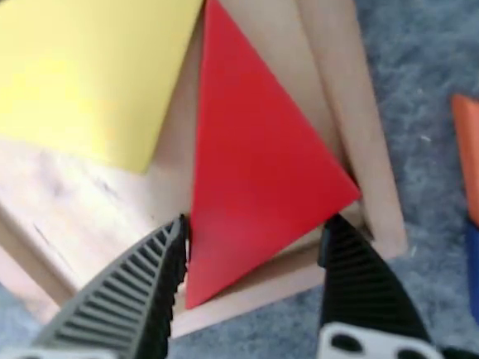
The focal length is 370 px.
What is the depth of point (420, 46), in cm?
9.7
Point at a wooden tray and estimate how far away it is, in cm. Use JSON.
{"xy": [46, 216], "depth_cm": 11.7}
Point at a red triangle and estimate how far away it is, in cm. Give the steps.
Pixel: (270, 183)
Opposite edges: (196, 150), (335, 159)
Size in pixels = sqrt((335 - 196)^2 + (159 - 150)^2) = 139 px
True size ≈ 3.8 cm
Depth = focal length * true size / size in pixels = 370 * 3.8 / 139 = 10.1 cm
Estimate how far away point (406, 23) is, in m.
0.09
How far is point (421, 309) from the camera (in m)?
0.14
